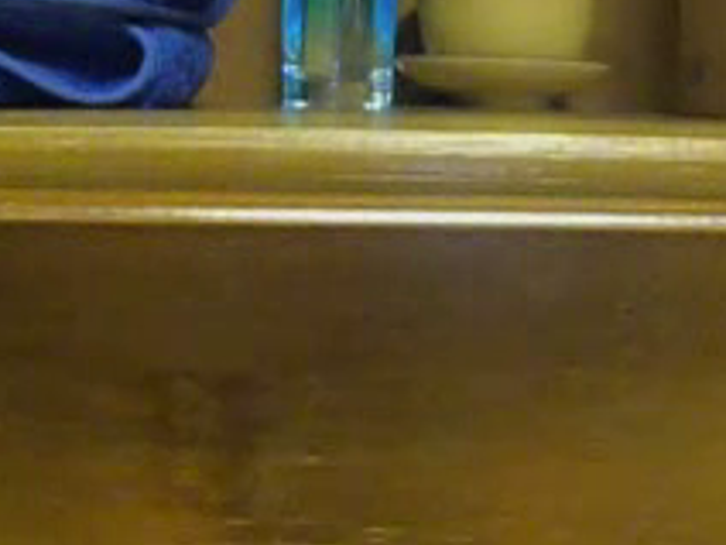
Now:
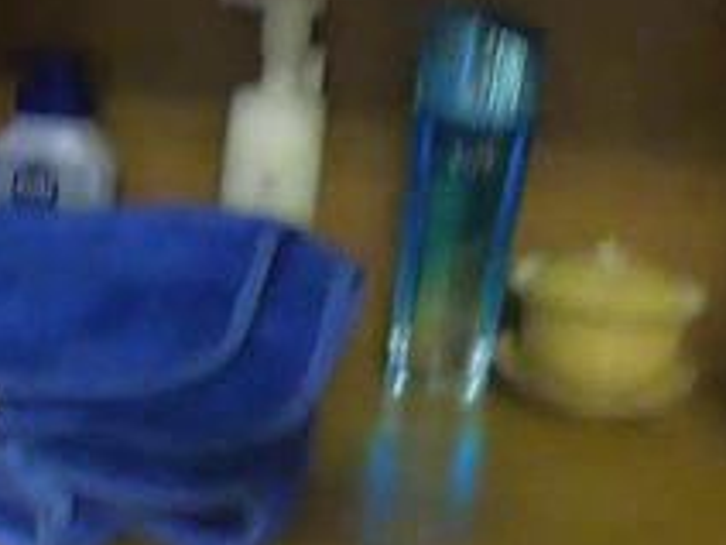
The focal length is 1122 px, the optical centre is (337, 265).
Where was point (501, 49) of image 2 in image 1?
out of view
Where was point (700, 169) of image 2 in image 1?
out of view
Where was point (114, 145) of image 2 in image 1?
out of view
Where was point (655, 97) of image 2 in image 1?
out of view
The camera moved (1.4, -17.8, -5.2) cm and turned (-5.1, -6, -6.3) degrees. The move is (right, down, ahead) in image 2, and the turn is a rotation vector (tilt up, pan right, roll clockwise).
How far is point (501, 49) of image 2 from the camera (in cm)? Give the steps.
Match in image 1: out of view, so can't triangulate
Depth by eye ≈ 45.1 cm
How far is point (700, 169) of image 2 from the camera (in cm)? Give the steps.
Match in image 1: out of view, so can't triangulate
Depth by eye ≈ 51.7 cm
